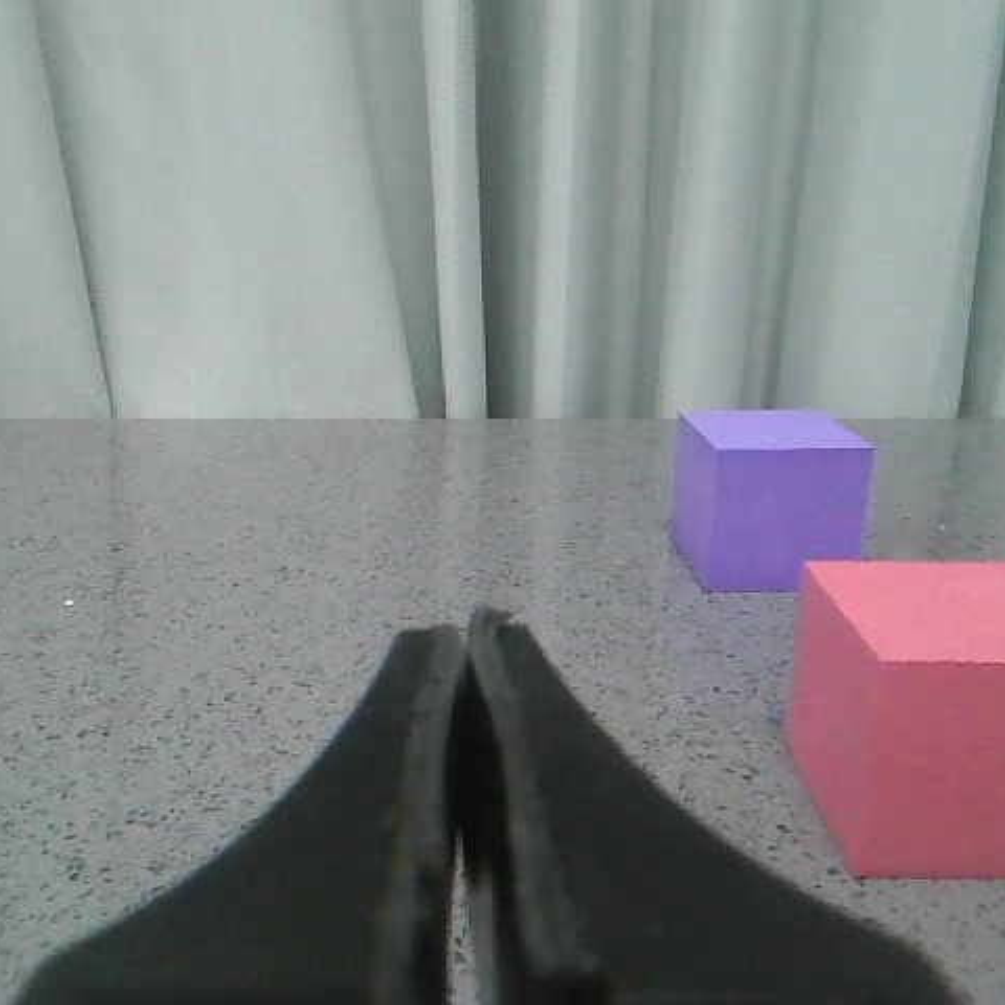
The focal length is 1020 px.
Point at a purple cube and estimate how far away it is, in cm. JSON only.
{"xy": [771, 497], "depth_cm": 40.0}
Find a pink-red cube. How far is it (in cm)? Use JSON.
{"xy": [955, 715], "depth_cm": 24.0}
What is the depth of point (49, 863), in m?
0.258
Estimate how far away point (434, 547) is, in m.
0.458
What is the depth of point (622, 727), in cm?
31.6
